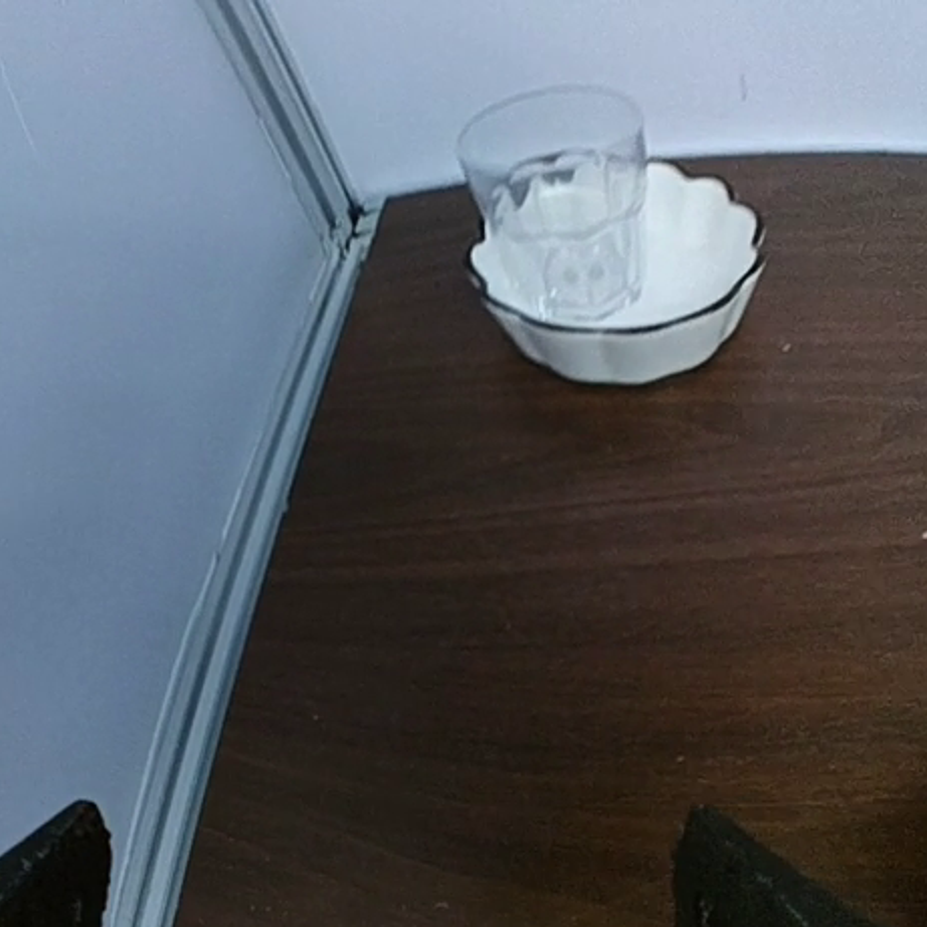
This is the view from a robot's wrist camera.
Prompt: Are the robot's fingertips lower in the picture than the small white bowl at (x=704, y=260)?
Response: Yes.

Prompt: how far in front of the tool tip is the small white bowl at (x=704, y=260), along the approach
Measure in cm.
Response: ~25.5 cm.

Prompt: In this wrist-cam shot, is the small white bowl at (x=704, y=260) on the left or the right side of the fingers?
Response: Right.

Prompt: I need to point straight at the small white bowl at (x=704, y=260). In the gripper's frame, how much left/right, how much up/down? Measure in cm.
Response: 15.3 cm right, then 7.4 cm up.

